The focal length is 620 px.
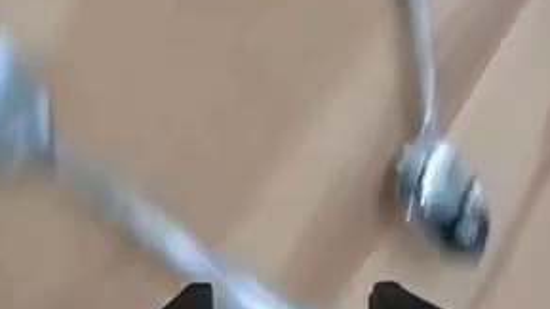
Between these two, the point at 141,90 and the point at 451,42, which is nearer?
the point at 141,90

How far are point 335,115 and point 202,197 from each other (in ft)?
0.21

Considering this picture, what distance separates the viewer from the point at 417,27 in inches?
10.66

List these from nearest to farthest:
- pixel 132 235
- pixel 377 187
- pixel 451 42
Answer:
1. pixel 132 235
2. pixel 377 187
3. pixel 451 42

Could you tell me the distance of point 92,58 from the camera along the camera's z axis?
22.4cm

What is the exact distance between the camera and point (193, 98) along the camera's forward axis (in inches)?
9.05

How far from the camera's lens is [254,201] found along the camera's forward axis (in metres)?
0.22

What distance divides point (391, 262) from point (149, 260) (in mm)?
89

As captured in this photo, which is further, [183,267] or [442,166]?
[442,166]

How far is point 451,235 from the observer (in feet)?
0.78

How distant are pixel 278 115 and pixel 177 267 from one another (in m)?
0.07

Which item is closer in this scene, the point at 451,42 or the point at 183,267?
the point at 183,267

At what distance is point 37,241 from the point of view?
195 millimetres

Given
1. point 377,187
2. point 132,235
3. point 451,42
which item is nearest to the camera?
point 132,235

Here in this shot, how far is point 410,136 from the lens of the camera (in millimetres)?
250

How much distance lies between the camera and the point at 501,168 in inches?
10.12

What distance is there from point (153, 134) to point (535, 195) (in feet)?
0.51

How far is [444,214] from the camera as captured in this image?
0.24m

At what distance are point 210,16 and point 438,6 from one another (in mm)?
103

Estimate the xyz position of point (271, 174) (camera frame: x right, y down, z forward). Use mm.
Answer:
(-2, 8, 228)

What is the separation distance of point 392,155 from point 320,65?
0.05 meters

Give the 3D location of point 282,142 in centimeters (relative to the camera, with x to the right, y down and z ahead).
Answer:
(0.2, -0.4, 23.4)

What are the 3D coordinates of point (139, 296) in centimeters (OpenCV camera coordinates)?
(-4.5, 4.7, 19.8)
